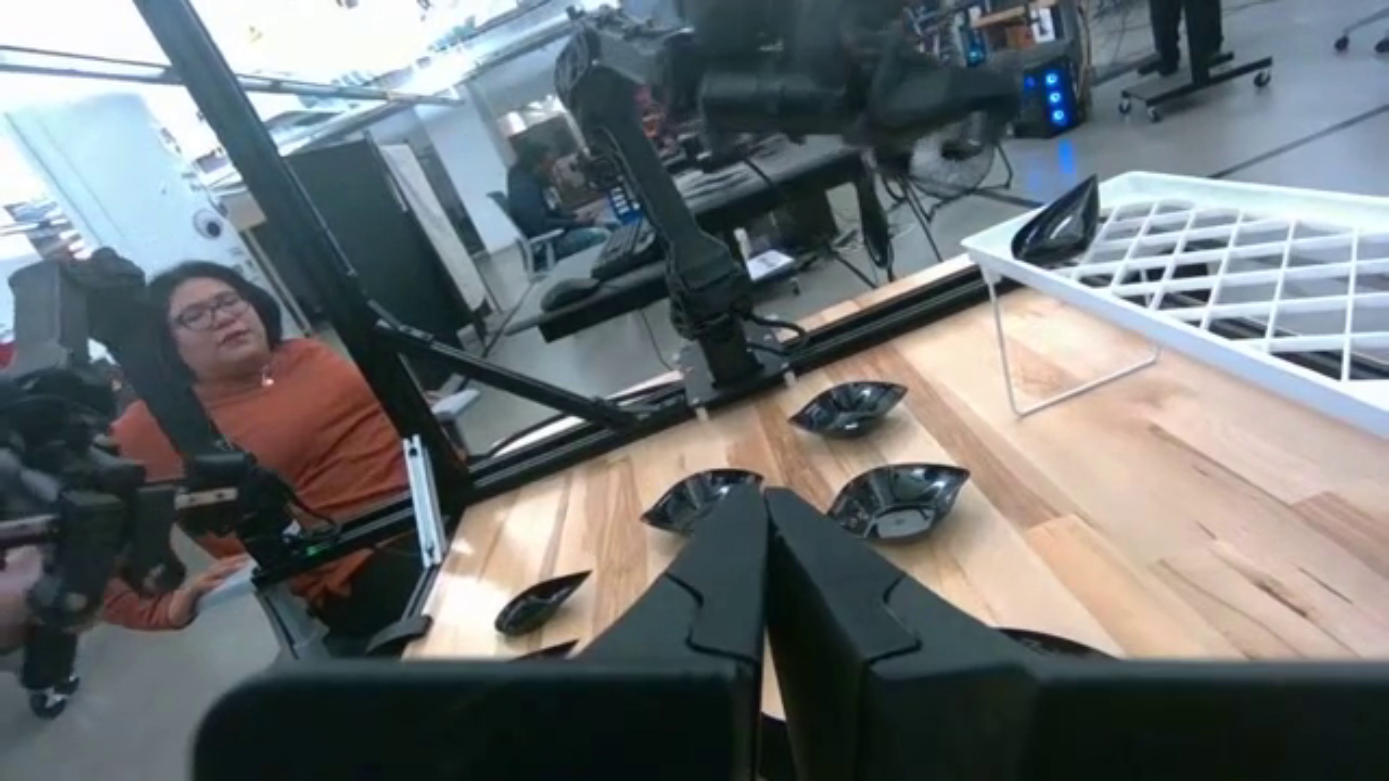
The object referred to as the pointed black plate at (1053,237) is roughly 0.060 metres long.
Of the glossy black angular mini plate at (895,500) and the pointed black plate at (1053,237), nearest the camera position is the pointed black plate.
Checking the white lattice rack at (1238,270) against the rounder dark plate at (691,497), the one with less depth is the white lattice rack.
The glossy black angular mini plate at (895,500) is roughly 0.089 metres across.
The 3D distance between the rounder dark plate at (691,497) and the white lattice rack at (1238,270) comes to 0.429 metres.
